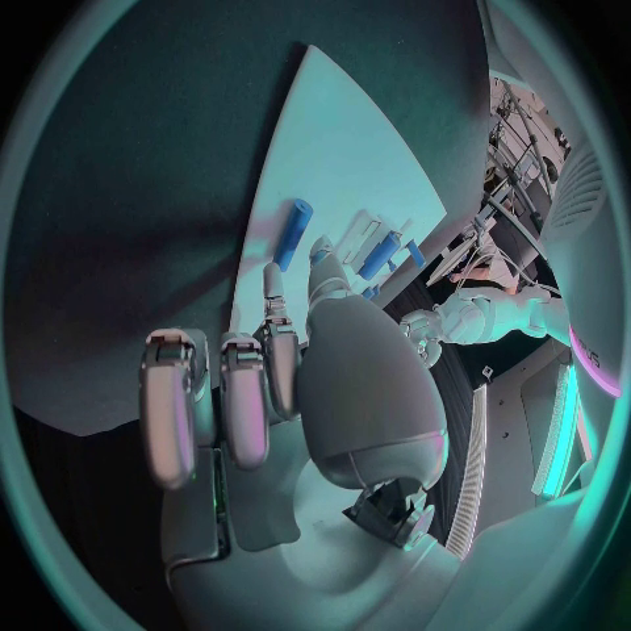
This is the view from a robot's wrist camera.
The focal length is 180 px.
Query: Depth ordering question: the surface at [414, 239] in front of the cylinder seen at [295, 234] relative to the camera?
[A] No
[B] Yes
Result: [A] No
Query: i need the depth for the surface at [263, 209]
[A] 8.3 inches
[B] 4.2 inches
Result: [B] 4.2 inches
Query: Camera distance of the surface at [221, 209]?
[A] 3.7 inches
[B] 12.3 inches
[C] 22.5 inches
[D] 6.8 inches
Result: [A] 3.7 inches
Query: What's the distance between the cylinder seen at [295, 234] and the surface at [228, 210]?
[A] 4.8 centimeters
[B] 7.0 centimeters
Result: [A] 4.8 centimeters
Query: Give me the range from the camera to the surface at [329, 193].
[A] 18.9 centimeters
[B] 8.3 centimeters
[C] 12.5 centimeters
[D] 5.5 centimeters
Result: [C] 12.5 centimeters
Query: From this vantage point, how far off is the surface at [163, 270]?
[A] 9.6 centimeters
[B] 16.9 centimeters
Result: [A] 9.6 centimeters
